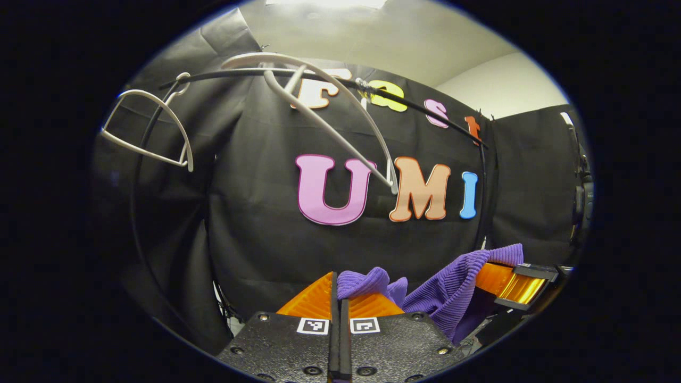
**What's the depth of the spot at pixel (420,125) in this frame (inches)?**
27.5 in.

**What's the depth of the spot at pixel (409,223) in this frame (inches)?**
26.0 in.

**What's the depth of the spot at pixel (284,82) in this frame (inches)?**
24.3 in.

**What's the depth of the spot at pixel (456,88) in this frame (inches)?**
51.7 in.

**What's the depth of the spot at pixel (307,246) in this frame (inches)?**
22.8 in.

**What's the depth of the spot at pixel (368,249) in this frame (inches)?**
24.8 in.

